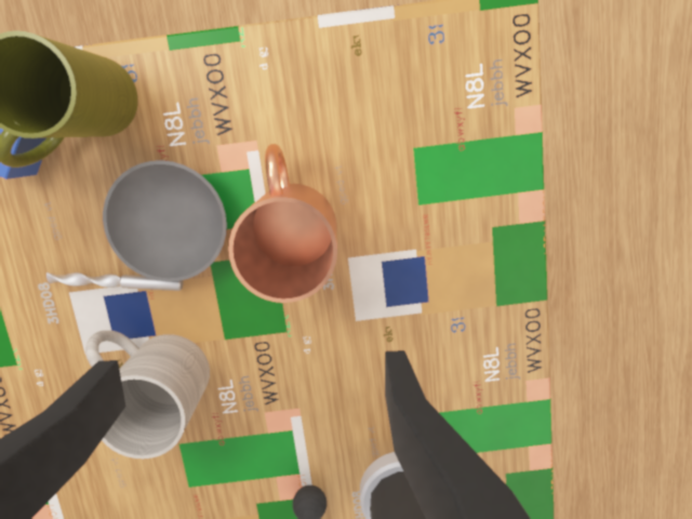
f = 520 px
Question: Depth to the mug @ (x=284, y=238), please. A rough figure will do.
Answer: It's about 47 centimeters away.

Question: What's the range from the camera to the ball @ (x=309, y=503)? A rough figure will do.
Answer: Somewhere near 51 centimeters.

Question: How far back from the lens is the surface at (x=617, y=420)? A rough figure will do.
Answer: The depth is 128 centimeters.

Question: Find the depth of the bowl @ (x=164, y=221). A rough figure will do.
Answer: Around 46 centimeters.

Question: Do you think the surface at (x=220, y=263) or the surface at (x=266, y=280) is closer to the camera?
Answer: The surface at (x=266, y=280), I think.

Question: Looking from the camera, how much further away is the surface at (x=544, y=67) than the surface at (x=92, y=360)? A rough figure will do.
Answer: About 66 centimeters further away.

